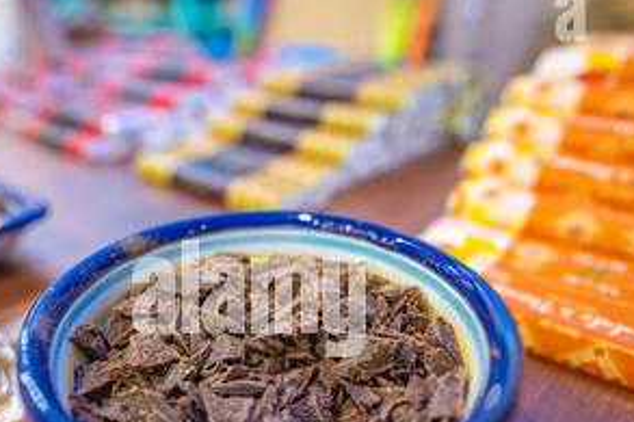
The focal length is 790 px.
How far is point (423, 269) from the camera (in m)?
0.269
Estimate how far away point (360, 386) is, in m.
0.250
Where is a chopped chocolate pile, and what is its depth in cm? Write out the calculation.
Position in the image: (273, 377)
Edges: (74, 377), (464, 377)
Apparent size = 464 - 74 = 390 px
Real size ~ 12.1 cm
Distance = focal length * real size / apparent size = 790 * 12.1 / 390 = 24.5 cm
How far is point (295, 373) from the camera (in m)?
0.258
